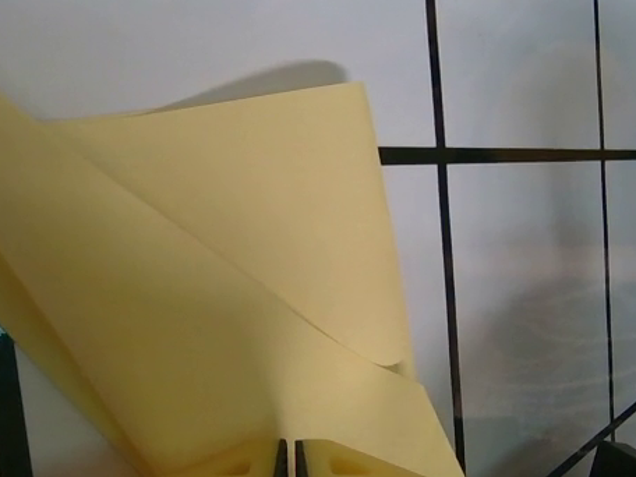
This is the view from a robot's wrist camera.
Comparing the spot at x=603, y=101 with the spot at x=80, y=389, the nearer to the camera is the spot at x=80, y=389.
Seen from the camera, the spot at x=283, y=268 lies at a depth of 99 mm.
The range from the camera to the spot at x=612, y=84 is 210 mm.
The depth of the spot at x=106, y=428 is 76 mm.
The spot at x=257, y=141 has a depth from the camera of 95 mm.
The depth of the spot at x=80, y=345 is 72 mm.
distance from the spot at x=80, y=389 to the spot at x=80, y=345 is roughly 6 mm
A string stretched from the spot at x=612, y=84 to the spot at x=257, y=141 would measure 170 mm.
